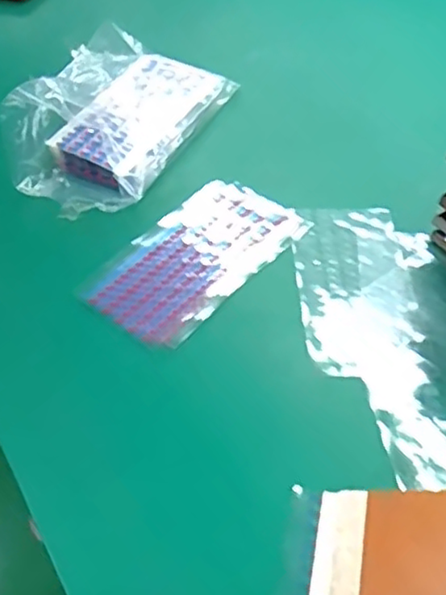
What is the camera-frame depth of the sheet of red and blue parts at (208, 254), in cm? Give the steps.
Edges: (117, 325), (262, 196)
Real size across the view ~ 11.8 cm
Size in pixels = sqrt((262 - 117)**2 + (325 - 196)**2) = 194 px
Focal length ~ 640 px
Distance from the camera = focal length * real size / size in pixels = 640 * 11.8 / 194 = 38.9 cm
